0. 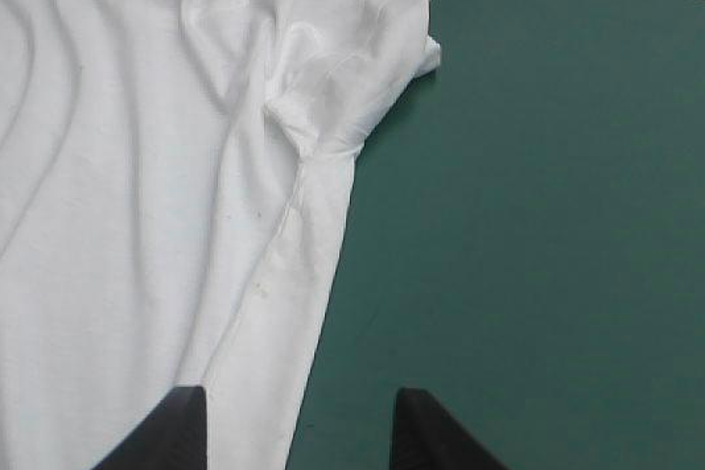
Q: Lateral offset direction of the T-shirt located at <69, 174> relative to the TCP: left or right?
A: Left, as far as I can tell.
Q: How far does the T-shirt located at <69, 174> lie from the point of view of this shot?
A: Somewhere near 19.1 in.
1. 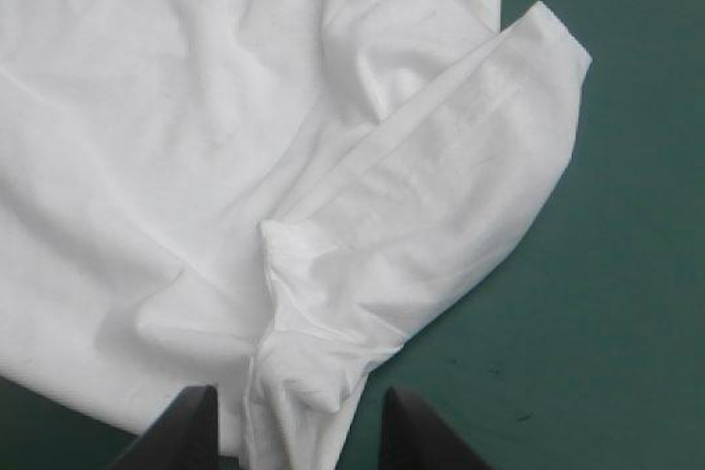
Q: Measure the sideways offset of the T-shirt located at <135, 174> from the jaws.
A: About 3.4 in left, I think.
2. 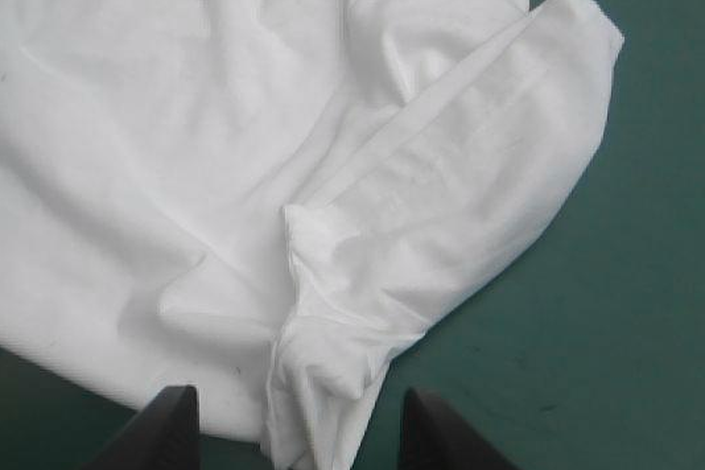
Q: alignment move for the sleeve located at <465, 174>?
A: Approximately 3.2 in right and 0.0 in up.
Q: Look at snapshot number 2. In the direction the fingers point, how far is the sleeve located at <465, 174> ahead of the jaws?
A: Approx. 8.3 in.
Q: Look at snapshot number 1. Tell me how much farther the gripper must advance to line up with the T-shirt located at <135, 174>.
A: Roughly 9.7 in.
